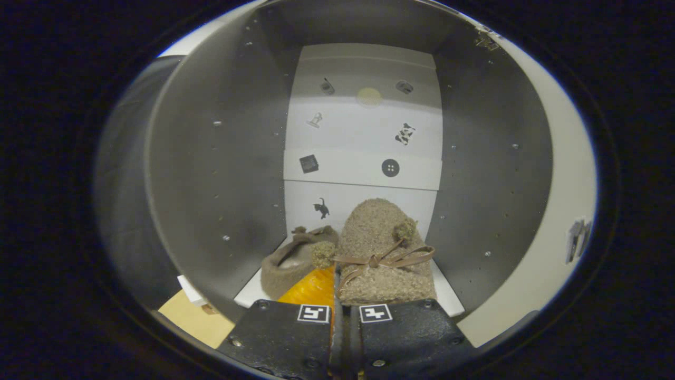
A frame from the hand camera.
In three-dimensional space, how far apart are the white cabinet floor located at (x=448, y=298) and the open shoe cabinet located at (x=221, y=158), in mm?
About 420 mm, straight-line.
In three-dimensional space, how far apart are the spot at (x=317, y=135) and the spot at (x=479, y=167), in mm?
About 318 mm, straight-line.
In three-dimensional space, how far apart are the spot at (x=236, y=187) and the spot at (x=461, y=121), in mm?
About 407 mm, straight-line.
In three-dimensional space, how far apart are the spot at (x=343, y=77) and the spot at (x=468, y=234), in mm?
About 445 mm, straight-line.
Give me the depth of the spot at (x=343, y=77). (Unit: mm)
Its depth is about 308 mm.
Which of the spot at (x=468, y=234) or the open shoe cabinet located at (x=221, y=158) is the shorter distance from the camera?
The open shoe cabinet located at (x=221, y=158) is the nearer one.
